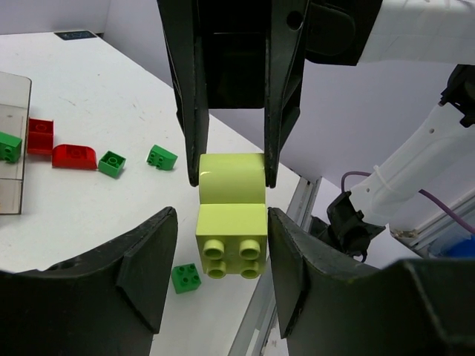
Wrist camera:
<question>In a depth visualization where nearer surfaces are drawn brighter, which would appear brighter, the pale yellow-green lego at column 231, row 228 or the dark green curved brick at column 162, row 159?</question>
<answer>The pale yellow-green lego.</answer>
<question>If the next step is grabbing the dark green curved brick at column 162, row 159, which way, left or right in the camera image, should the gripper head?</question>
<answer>Left.</answer>
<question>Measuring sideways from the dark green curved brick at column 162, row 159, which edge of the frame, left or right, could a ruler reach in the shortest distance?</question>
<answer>Left.</answer>
